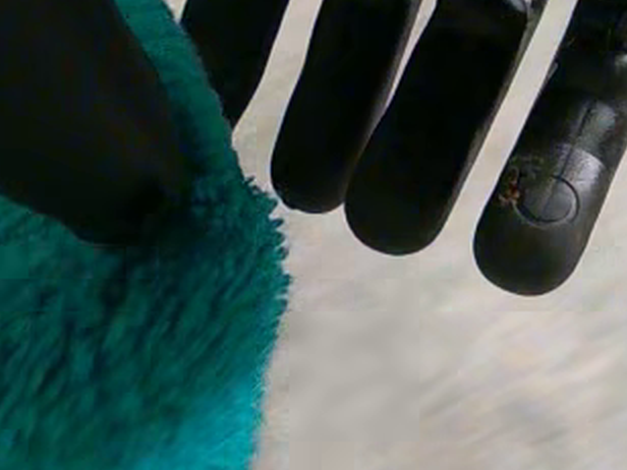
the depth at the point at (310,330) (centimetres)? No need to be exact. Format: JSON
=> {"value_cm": 56}
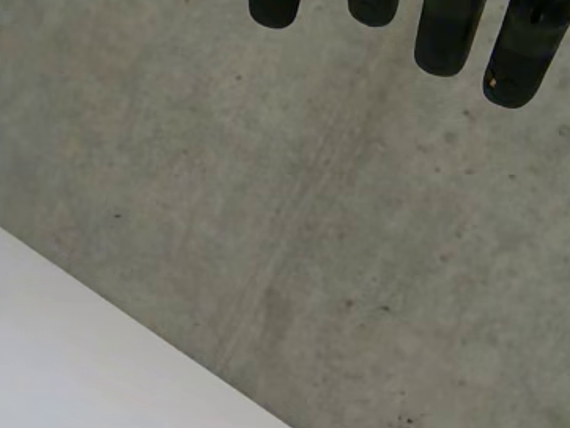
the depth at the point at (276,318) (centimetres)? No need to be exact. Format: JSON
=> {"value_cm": 69}
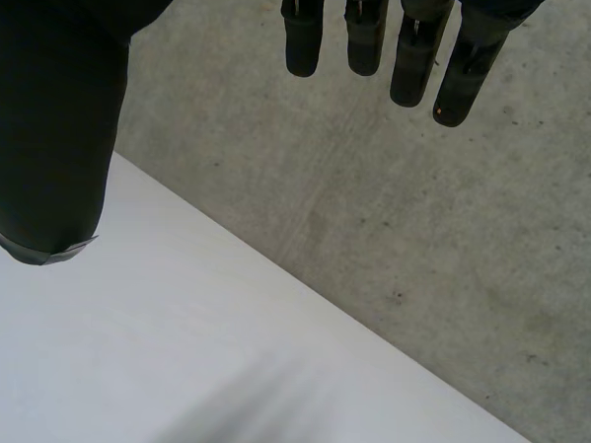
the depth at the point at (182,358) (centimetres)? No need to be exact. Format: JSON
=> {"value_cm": 37}
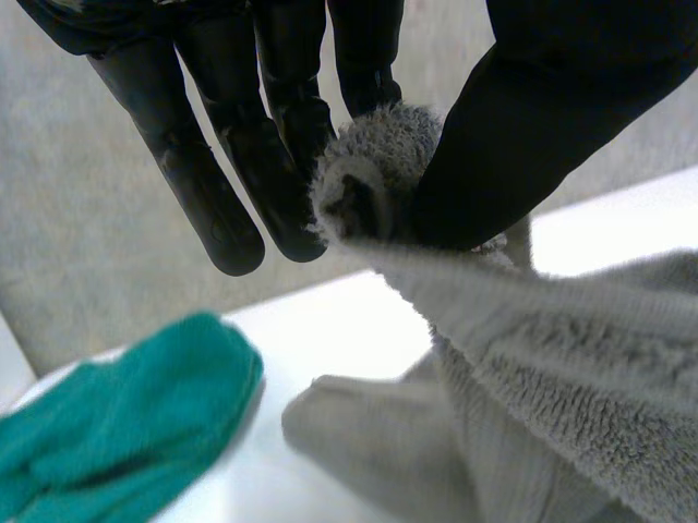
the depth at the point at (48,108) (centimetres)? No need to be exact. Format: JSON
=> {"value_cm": 54}
